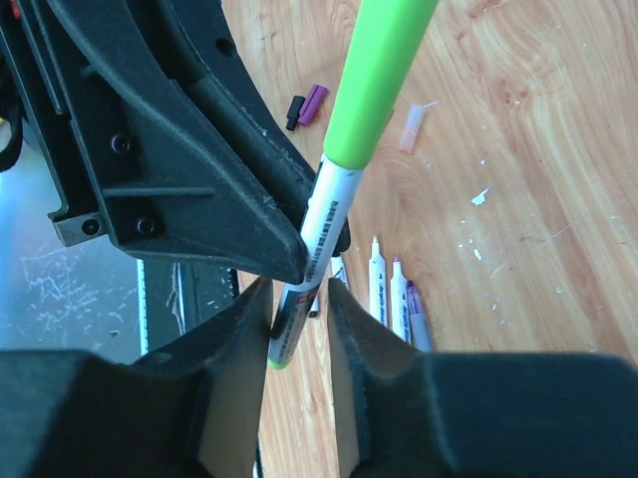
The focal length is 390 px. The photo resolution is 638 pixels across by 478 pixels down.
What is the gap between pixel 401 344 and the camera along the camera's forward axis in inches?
3.33

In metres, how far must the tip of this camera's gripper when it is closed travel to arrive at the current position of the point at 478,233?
0.18

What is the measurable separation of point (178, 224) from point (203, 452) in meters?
0.08

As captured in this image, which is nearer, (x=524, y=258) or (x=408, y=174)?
(x=524, y=258)

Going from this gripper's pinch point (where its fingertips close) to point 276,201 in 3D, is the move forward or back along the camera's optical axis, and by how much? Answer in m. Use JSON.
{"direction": "back", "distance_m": 0.033}

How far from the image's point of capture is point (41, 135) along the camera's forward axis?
0.13 metres

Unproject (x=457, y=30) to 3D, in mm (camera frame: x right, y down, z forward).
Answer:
(119, -174, 325)

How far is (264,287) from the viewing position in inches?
5.23

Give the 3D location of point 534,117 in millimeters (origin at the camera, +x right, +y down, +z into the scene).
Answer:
(159, -87, 279)

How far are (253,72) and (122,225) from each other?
346 mm

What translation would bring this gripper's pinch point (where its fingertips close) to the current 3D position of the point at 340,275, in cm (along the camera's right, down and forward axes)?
(2.6, 1.2, 16.5)

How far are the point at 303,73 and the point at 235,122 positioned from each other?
12.11 inches

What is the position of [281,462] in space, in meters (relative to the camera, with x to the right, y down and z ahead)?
(-0.028, 0.182, 0.310)

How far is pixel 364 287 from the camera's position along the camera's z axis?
31.0 cm

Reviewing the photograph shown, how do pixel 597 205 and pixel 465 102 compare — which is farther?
pixel 465 102

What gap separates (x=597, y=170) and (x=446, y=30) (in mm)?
171

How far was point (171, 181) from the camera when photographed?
0.12 meters

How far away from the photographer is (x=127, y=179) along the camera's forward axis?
0.440 feet

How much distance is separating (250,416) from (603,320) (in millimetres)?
232

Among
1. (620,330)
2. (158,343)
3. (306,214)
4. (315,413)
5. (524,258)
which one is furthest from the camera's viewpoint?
(158,343)

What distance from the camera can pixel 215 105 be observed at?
0.396ft

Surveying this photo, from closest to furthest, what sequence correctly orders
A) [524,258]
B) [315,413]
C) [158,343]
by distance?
[524,258]
[315,413]
[158,343]

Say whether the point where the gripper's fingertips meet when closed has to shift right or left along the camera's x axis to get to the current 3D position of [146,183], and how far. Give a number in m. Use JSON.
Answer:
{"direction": "left", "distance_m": 0.051}

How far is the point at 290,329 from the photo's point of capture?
0.13 meters

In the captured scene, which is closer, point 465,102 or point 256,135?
point 256,135

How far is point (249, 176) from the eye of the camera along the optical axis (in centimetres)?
10.5
